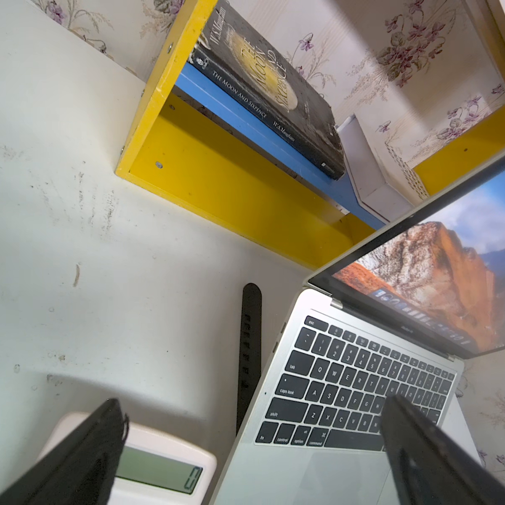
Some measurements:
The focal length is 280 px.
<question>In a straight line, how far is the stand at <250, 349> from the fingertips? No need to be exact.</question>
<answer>25 cm away.</answer>
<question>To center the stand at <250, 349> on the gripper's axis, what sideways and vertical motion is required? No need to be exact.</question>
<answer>It's 1 cm to the left and 16 cm down in the gripper's frame.</answer>
